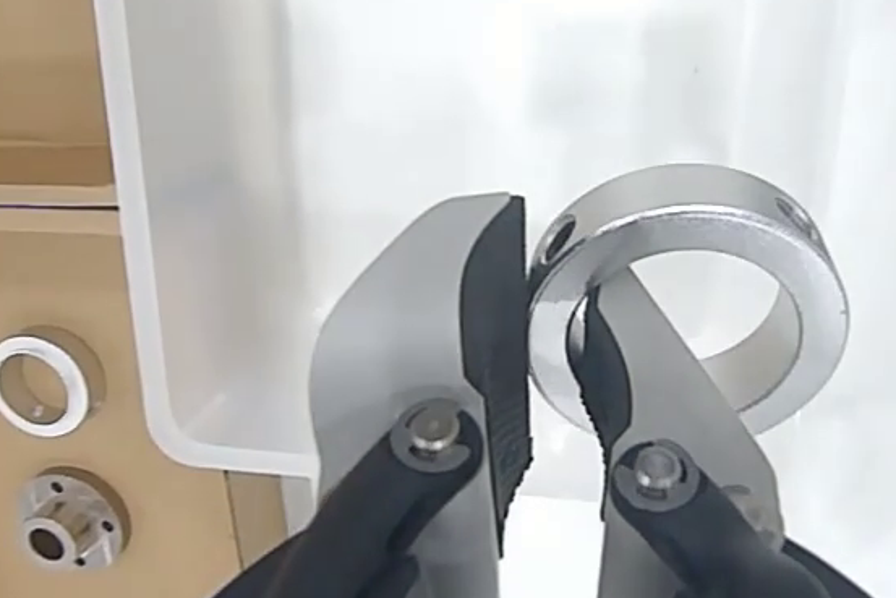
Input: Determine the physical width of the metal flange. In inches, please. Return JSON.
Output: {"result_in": 1.9}
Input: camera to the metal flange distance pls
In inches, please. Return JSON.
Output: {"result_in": 14.1}
